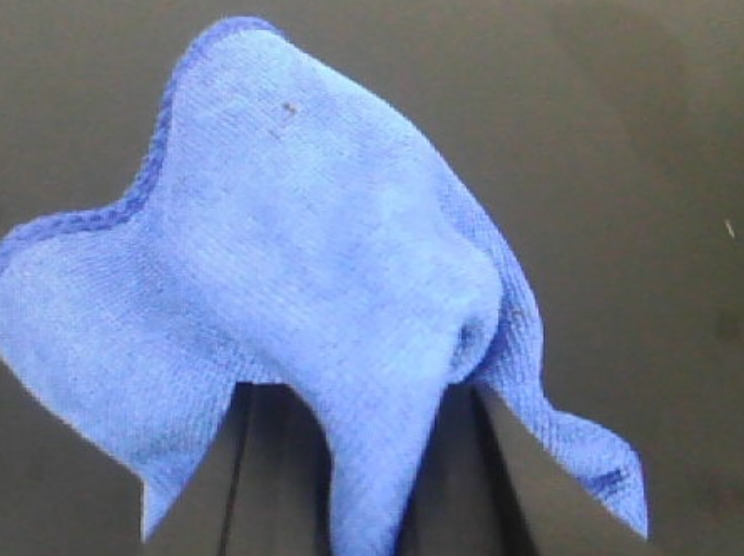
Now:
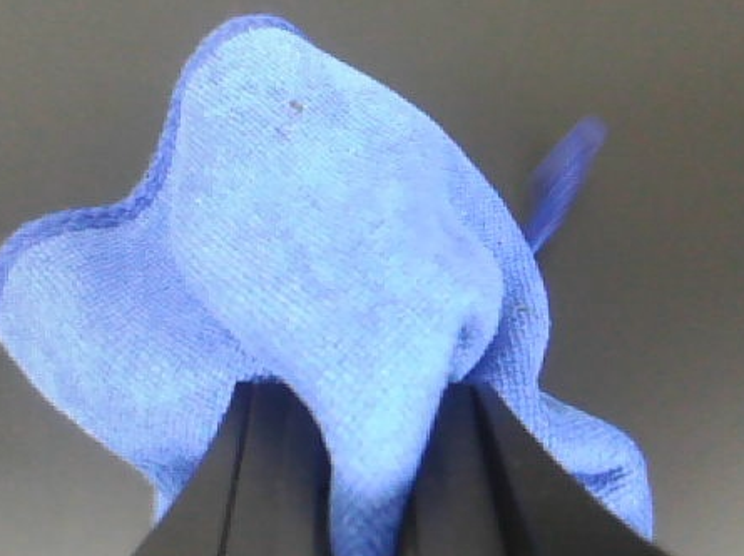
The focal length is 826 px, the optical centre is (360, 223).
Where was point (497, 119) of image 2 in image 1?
hidden
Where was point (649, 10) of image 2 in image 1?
[447, 120]
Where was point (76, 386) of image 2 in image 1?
moved
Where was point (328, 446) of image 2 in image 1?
moved
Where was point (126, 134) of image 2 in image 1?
[145, 125]
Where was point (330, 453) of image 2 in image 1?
moved
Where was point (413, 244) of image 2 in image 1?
moved
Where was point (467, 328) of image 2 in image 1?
moved
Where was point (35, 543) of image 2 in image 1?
hidden
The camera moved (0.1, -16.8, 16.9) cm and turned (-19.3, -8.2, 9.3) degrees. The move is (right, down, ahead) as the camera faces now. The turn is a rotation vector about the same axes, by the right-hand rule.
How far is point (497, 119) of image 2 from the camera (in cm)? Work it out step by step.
In image 1: hidden, so can't triangulate
Depth by eye ≈ 27.1 cm
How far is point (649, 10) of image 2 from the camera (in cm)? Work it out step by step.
In image 1: (447, 120)
Lens distortion: small
Without the rotation = (447, 120) rotated by (19.3, 8.2, -9.3) degrees = (541, -219)
Shift in y = -219 − 10 = -229 px
Pixels from centre = -219 − 223 = -442 px
Depth = (focal length × move down − pixels from centre × move ahead) / shift = (826 × (-16.8) − (-442) × 16.9) / (-229) = (-13876.8 − (-7469.8)) / (-229) = -6407 / (-229) = 28.0 cm
